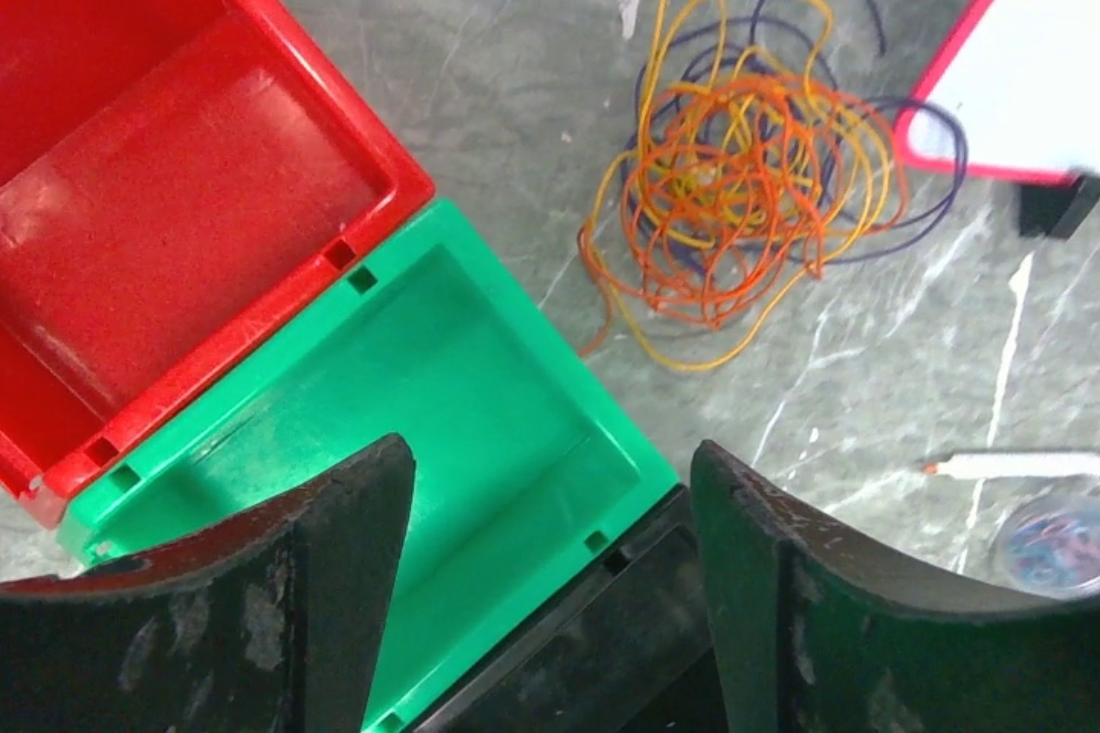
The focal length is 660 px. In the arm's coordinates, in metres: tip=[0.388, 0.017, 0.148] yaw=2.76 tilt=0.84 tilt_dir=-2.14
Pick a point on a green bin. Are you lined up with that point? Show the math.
Green bin: pixel (423, 355)
Spot straight below the gripper: (499, 389)
Gap right in the picture ≈ -0.032 m
Gap up in the picture ≈ 0.015 m
Picture right, in the arm's axes = (cos(yaw), sin(yaw)) = (cos(2.76), sin(2.76)) = (-0.928, 0.372)
Picture up, in the arm's axes = (-sin(yaw), cos(yaw)) = (-0.372, -0.928)
Move = gap right · picture right + gap up · picture up = -0.032 · (-0.928, 0.372) + 0.015 · (-0.372, -0.928) = (0.024, -0.026) m
New position = tip + move = (0.388, 0.017) + (0.024, -0.026) = (0.412, -0.009) m
Distance to move = √(0.024² + (-0.026)²) = 0.035 m
Lined up (within 0.02 m)? 0.035 ≥ 0.02, so no
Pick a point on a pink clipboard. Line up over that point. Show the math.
Pink clipboard: pixel (914, 159)
Spot straight below the gripper: (499, 389)
Gap right in the picture ≈ 0.176 m
Gap up in the picture ≈ 0.102 m
Picture right, in the arm's axes = (cos(yaw), sin(yaw)) = (cos(2.76), sin(2.76)) = (-0.928, 0.372)
Picture up, in the arm's axes = (-sin(yaw), cos(yaw)) = (-0.372, -0.928)
Move = gap right · picture right + gap up · picture up = 0.176 · (-0.928, 0.372) + 0.102 · (-0.372, -0.928) = (-0.201, -0.029) m
New position = tip + move = (0.388, 0.017) + (-0.201, -0.029) = (0.187, -0.012) m
Distance to move = √((-0.201)² + (-0.029)²) = 0.203 m
Lined up before the move (within 0.02 m)? 0.203 ≥ 0.02, so no
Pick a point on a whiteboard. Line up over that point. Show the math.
Whiteboard: pixel (1076, 83)
Spot straight below the gripper: (499, 389)
Gap right in the picture ≈ 0.218 m
Gap up in the picture ≈ 0.124 m
Picture right, in the arm's axes = (cos(yaw), sin(yaw)) = (cos(2.76), sin(2.76)) = (-0.928, 0.372)
Picture up, in the arm's axes = (-sin(yaw), cos(yaw)) = (-0.372, -0.928)
Move = gap right · picture right + gap up · picture up = 0.218 · (-0.928, 0.372) + 0.124 · (-0.372, -0.928) = (-0.248, -0.034) m
New position = tip + move = (0.388, 0.017) + (-0.248, -0.034) = (0.140, -0.017) m
Distance to move = √((-0.248)² + (-0.034)²) = 0.250 m
Lined up before the move (within 0.02 m)? 0.250 ≥ 0.02, so no
